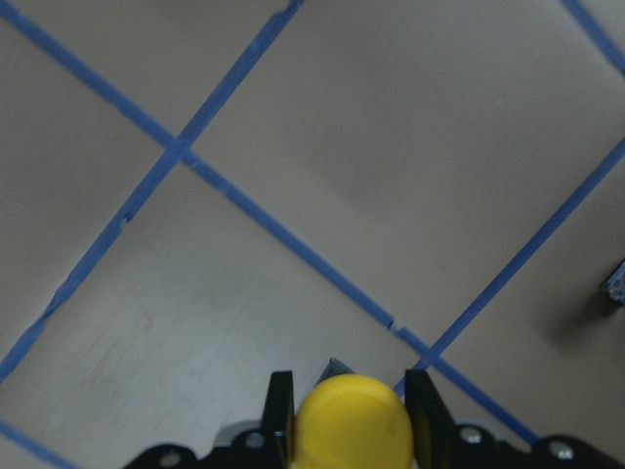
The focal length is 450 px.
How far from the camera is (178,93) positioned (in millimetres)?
287

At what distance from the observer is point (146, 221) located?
0.997ft

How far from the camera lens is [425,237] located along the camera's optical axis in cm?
32.8

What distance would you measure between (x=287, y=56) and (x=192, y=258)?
14.9 cm

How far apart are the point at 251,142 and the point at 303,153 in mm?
35

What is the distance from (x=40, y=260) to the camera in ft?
0.991

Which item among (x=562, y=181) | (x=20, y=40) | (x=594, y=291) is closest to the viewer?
(x=20, y=40)

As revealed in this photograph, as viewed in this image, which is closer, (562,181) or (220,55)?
(220,55)

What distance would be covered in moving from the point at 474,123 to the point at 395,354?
17.9cm

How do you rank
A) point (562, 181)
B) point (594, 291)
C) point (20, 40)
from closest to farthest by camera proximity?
point (20, 40) → point (562, 181) → point (594, 291)

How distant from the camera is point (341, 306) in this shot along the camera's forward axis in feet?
1.095

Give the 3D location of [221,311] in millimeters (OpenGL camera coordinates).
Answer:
(-70, -57, -324)

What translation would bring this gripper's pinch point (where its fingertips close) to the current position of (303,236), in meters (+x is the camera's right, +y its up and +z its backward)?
(-0.021, 0.056, -0.158)

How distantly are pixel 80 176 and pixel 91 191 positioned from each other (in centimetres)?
1.2

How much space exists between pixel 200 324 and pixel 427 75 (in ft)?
0.767

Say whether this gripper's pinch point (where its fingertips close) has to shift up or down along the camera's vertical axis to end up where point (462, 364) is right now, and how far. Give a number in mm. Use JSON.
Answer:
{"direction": "down", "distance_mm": 45}

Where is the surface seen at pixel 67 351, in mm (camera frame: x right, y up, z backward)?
(-177, -85, -319)

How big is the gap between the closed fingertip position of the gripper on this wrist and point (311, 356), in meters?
0.185

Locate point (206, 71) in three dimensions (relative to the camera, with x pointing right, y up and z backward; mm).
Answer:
(-71, 101, -286)

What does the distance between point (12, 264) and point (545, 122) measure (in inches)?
14.88

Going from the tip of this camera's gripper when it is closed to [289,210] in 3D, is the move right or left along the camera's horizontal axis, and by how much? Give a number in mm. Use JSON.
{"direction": "left", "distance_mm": 31}

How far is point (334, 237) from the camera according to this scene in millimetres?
321

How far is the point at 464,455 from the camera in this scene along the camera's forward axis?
10.6cm

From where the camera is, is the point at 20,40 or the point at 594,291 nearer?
the point at 20,40

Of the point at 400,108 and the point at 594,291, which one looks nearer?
the point at 400,108

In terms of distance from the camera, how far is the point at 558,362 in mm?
366

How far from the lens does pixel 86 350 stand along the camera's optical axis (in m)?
0.320
